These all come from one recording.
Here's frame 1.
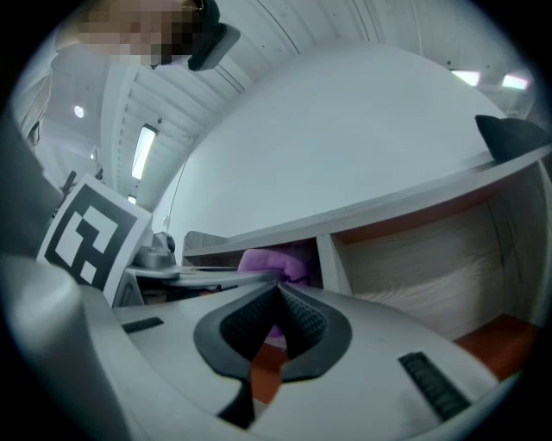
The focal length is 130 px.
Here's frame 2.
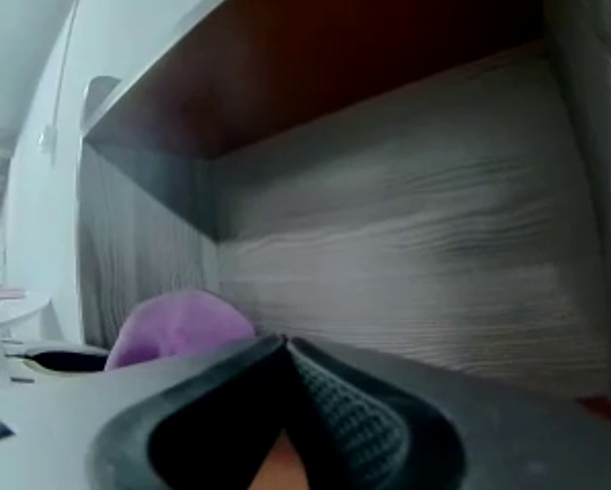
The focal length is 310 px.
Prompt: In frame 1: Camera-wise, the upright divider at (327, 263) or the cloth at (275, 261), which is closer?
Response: upright divider

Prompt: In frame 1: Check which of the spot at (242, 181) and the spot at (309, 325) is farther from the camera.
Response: spot at (242, 181)

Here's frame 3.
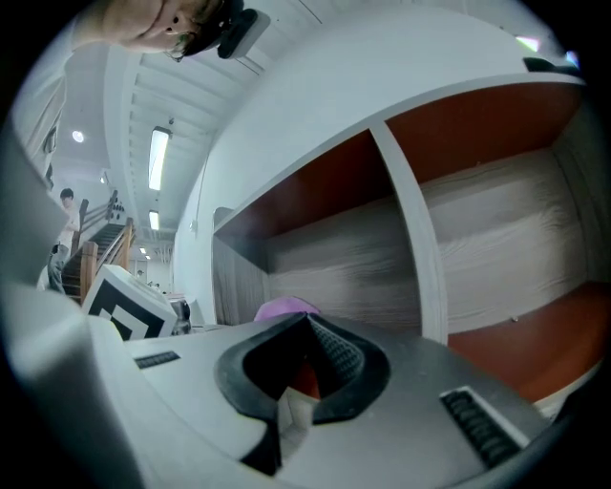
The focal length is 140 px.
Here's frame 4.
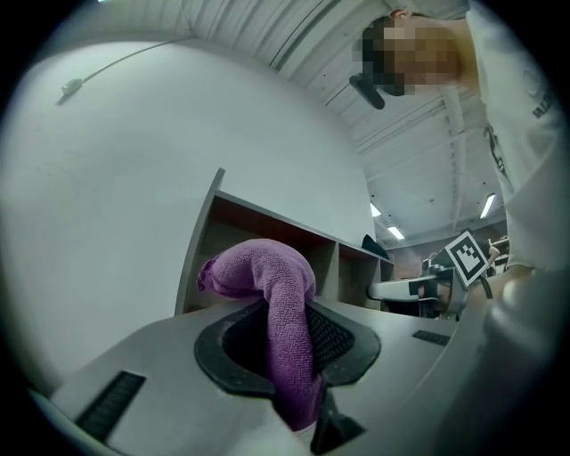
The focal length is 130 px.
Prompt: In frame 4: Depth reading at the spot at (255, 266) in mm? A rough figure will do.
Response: 98

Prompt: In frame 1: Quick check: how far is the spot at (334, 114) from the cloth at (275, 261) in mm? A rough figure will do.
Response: 409

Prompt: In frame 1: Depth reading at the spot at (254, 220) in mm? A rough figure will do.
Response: 347

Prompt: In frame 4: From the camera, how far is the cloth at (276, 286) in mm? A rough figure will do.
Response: 85

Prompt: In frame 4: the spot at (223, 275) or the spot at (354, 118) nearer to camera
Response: spot at (223, 275)

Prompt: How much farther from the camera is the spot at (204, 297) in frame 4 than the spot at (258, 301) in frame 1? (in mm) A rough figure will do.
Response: 175

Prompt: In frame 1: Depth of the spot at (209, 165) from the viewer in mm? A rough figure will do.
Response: 691

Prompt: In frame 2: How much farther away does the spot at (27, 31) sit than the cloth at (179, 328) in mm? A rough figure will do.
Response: 1175

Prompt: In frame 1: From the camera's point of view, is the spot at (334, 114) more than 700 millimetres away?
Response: No

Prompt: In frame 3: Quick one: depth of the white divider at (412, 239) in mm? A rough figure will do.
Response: 66

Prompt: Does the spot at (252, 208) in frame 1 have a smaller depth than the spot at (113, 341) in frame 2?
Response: No

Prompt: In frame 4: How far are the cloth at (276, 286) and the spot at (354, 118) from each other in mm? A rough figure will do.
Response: 1877

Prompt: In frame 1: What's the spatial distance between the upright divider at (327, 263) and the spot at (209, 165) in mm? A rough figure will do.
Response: 815

